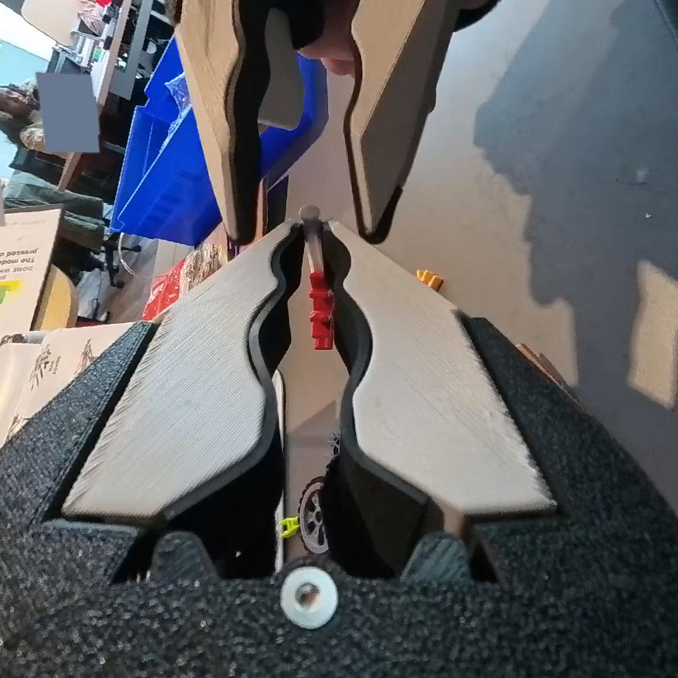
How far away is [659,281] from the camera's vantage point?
191 millimetres

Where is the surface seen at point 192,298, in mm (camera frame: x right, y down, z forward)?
(-30, -9, 100)

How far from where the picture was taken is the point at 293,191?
17.30 inches

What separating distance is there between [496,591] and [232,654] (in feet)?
0.090

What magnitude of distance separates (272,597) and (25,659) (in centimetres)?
2.3

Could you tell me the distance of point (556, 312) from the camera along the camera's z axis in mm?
222

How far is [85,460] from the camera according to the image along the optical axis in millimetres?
71

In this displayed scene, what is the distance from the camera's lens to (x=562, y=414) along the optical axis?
0.262 ft

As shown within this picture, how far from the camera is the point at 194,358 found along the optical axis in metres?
0.087

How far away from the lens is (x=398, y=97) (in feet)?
0.373

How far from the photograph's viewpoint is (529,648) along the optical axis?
2.06 inches

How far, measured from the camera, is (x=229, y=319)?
9.5cm

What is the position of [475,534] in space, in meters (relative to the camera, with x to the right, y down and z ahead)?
(0.017, 0.023, 0.066)

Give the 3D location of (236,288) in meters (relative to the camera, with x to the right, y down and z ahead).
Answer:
(-0.022, -0.011, 0.102)
